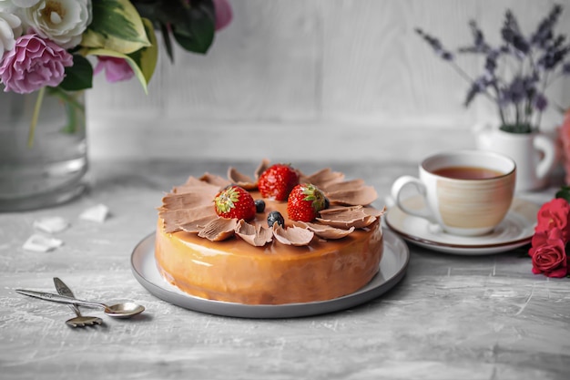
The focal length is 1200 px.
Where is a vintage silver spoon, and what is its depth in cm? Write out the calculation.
Pixel: (107, 309)
Edges: (15, 291), (143, 311)
Apparent size = √((143 − 15)² + (311 − 291)²) = 130 px
Physical size ≈ 11.2 cm
Depth = focal length × physical size / apparent size = 1200 × 11.2 / 130 = 103.4 cm
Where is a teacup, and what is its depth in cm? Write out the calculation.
Pixel: (463, 190)
Edges: (391, 194), (514, 188)
Apparent size = √((514 − 391)² + (194 − 188)²) = 123 px
Physical size ≈ 12.0 cm
Depth = focal length × physical size / apparent size = 1200 × 12.0 / 123 = 117.1 cm
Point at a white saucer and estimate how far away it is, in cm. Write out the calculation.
Pixel: (465, 245)
Edges: (387, 223), (533, 231)
Apparent size = √((533 − 387)² + (231 − 223)²) = 146 px
Physical size ≈ 14.6 cm
Depth = focal length × physical size / apparent size = 1200 × 14.6 / 146 = 120.0 cm
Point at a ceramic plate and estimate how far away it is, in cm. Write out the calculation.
Pixel: (287, 310)
Edges: (145, 285), (402, 277)
Apparent size = √((402 − 145)² + (285 − 277)²) = 257 px
Physical size ≈ 22.8 cm
Depth = focal length × physical size / apparent size = 1200 × 22.8 / 257 = 106.5 cm
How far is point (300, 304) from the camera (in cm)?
102.4
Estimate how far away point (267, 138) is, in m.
1.472
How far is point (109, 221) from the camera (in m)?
1.274
